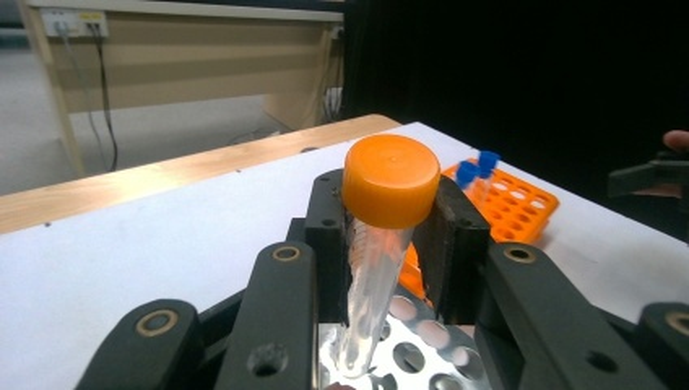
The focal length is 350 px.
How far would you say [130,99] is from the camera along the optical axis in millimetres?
1411

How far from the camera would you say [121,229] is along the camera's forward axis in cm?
33.8

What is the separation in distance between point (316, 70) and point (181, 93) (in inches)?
27.88

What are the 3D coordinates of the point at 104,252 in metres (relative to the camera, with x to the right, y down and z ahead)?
(-0.213, 0.051, 0.311)

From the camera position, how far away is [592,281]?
375 millimetres

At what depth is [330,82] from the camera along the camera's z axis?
193.6 cm

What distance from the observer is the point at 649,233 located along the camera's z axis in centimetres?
46.7

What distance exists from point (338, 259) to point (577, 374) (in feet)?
0.158

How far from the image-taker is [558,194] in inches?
20.75

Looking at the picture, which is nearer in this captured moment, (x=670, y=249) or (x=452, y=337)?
(x=452, y=337)

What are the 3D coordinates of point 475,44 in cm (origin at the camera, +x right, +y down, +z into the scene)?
(44.7, -51.3, 119.8)

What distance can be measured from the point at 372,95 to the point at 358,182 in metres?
1.528

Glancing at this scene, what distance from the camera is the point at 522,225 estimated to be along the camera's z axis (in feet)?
1.173

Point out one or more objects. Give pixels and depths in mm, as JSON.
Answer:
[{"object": "orange-capped tube", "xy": [376, 244], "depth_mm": 88}]

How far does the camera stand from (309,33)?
1758 millimetres

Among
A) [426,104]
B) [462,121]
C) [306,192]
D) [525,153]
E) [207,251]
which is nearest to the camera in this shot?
[207,251]

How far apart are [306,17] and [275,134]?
2.329 feet

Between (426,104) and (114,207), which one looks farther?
(426,104)
